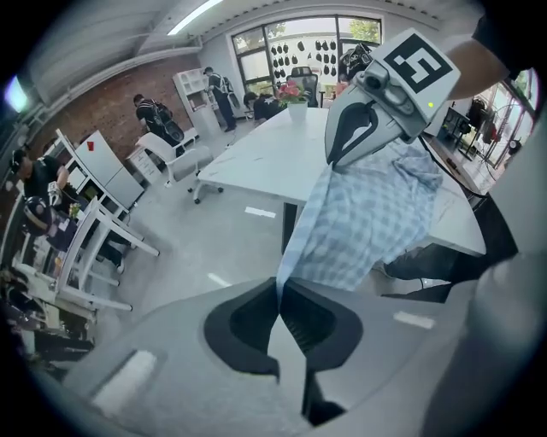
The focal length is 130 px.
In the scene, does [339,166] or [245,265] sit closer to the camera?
[339,166]

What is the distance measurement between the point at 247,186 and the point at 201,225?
1195mm

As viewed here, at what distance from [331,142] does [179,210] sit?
1.788 metres

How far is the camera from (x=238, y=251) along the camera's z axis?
0.982 metres

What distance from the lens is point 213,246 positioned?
3.412 ft

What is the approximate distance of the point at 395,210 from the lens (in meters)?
0.153

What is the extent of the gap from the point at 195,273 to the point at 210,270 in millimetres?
154

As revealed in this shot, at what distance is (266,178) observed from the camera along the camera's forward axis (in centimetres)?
24.4

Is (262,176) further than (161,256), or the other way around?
(161,256)

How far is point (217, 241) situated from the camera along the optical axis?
3.493 ft

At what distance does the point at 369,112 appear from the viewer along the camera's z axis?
118 millimetres

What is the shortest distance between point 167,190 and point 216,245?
1582 millimetres

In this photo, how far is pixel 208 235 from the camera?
110.9 centimetres

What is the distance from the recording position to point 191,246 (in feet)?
3.518

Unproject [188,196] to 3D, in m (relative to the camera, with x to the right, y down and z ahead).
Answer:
(-1.158, -0.231, 1.519)

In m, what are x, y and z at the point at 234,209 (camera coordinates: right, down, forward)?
(-0.406, -0.045, 1.246)

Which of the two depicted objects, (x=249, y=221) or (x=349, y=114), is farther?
(x=249, y=221)

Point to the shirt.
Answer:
(368, 214)
